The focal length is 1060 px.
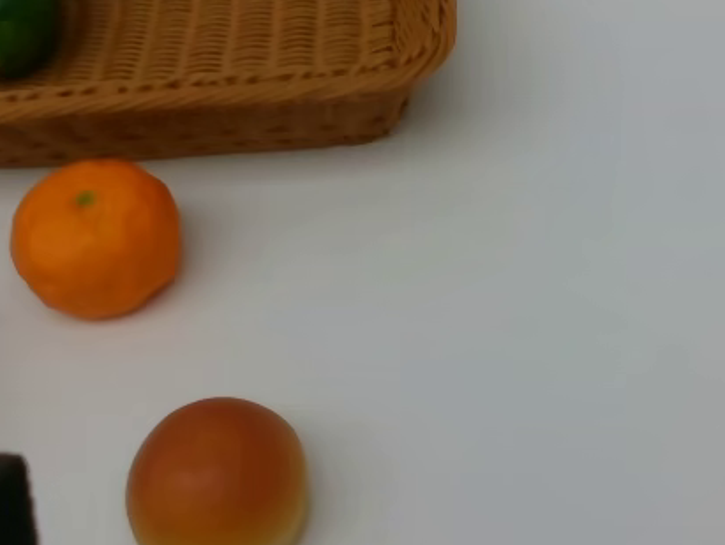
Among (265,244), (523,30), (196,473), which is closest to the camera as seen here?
(196,473)

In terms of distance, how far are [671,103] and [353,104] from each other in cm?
16.6

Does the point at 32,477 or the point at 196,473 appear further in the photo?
the point at 32,477

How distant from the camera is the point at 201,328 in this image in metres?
0.48

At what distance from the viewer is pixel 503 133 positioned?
0.54 m

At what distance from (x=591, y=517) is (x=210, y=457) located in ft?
0.47

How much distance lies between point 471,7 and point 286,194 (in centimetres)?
17.3

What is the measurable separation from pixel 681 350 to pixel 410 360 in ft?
0.37

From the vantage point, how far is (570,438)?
0.42 meters

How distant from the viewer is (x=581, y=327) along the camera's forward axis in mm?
454

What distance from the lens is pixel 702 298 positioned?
456 millimetres

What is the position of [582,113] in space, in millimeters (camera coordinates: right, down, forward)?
(113, -82, 541)

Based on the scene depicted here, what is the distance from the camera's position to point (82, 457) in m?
0.44

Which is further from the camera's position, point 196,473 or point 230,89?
point 230,89

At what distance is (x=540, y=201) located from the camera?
1.656 ft

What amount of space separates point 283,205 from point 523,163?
12.1cm

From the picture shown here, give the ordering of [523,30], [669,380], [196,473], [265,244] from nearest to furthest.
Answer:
[196,473]
[669,380]
[265,244]
[523,30]

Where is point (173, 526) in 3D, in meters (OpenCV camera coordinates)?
(-0.065, 0.088, 0.377)

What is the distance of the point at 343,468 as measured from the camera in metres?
0.42

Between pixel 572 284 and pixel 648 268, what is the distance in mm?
35

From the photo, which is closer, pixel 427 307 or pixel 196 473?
pixel 196 473

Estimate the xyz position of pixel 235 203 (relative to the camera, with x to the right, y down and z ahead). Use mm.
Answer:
(-63, -34, 528)

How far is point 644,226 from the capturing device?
486 millimetres
